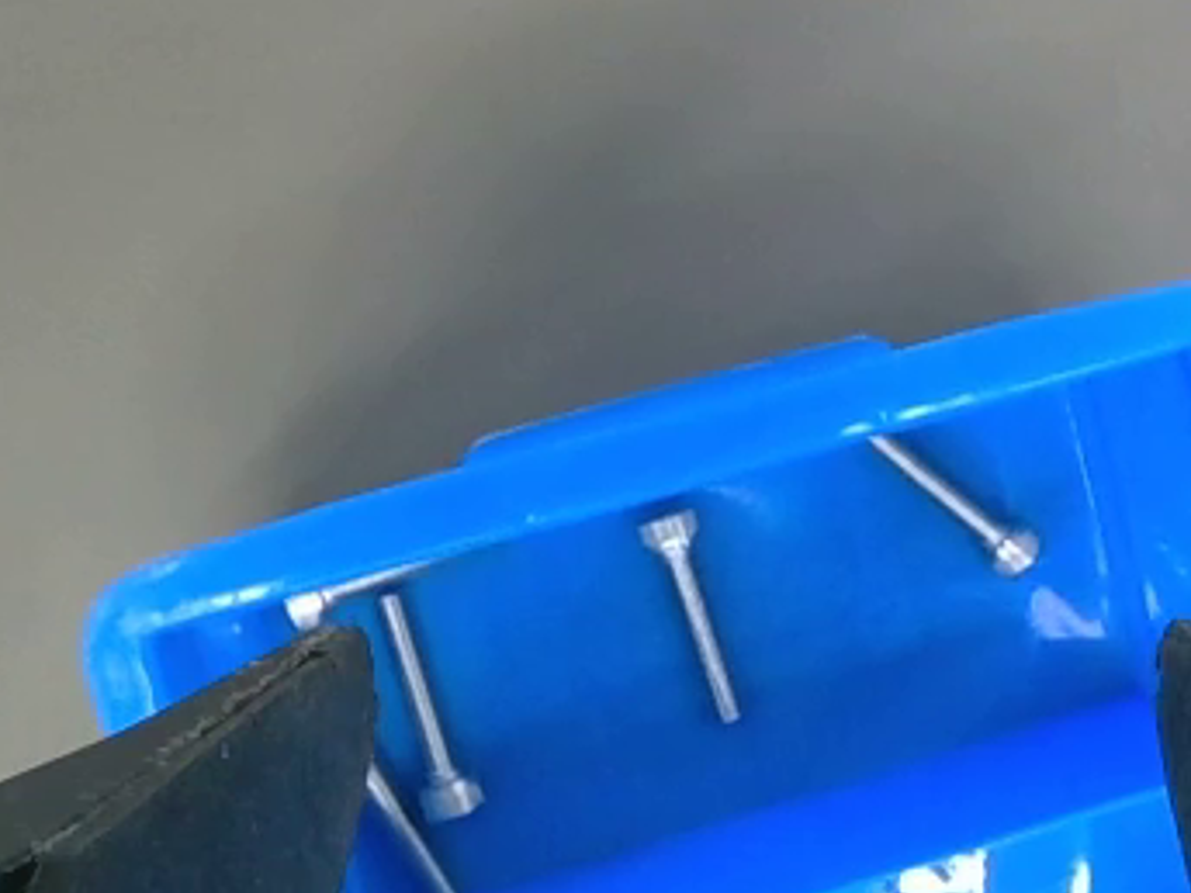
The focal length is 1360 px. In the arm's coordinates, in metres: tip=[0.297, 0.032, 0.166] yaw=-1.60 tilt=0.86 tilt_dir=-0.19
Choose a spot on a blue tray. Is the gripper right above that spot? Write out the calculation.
Blue tray: pixel (659, 863)
Where the gripper would land: (654, 558)
Offset right in the image ≈ 0.000 m
Offset up in the image ≈ -0.063 m
Image right, in the arm's axes = (cos(yaw), sin(yaw)) = (cos(-1.60), sin(-1.60)) = (-0.029, -1.000)
Image up, in the arm's axes = (-sin(yaw), cos(yaw)) = (1.000, -0.029)
Move = offset right × image right + offset up × image up = 0.000 × (-0.029, -1.000) + (-0.063) × (1.000, -0.029) = (-0.063, 0.002) m
Target = tip + move = (0.297, 0.032) + (-0.063, 0.002) = (0.234, 0.034) m
Length of the move = √((-0.063)² + 0.002²) = 0.063 m
Lined up (within 0.02 m)? 0.063 ≥ 0.02, so no
